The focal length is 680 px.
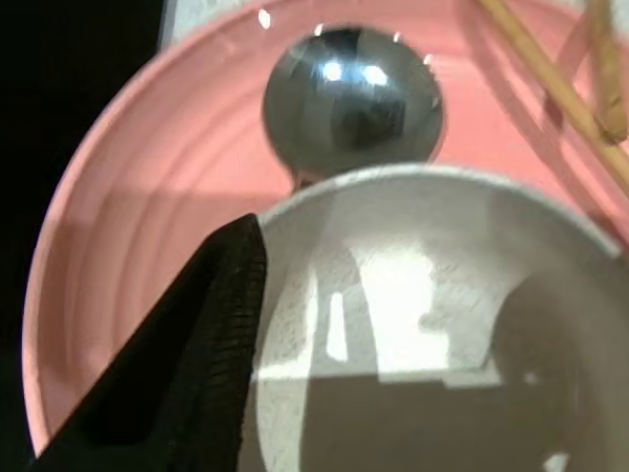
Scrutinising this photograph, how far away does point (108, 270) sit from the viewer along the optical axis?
0.622 feet

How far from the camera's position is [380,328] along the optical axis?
0.627 feet

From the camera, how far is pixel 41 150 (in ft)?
0.691

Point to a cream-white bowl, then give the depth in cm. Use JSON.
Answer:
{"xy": [464, 372], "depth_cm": 18.7}

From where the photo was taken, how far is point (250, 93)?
0.208 metres

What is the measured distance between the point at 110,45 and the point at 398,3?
88mm

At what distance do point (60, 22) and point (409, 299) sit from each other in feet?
0.444

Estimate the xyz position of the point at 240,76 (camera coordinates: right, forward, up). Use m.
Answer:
(-0.020, 0.205, 0.046)

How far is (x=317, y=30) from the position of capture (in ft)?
0.675

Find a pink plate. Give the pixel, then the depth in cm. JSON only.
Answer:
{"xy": [129, 195], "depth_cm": 19.4}

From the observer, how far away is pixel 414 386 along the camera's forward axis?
18.7 cm

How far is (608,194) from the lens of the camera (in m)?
0.200

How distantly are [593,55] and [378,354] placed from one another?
0.115 meters

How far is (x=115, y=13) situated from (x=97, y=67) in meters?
0.020

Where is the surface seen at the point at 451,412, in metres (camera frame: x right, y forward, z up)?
(0.038, 0.184, -0.050)

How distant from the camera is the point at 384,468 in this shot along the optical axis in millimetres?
181
